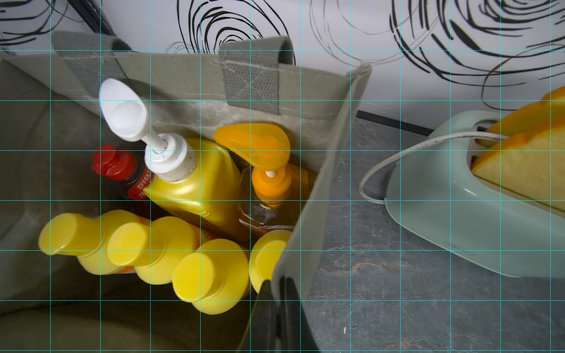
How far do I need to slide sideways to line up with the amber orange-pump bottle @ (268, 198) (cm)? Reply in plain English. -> For the amber orange-pump bottle @ (268, 198): 0.8 cm to the left.
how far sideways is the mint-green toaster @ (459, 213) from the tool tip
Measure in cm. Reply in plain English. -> From here, 22.1 cm to the right.
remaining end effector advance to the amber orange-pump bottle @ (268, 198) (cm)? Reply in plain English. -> 8.0 cm from the fingertips.
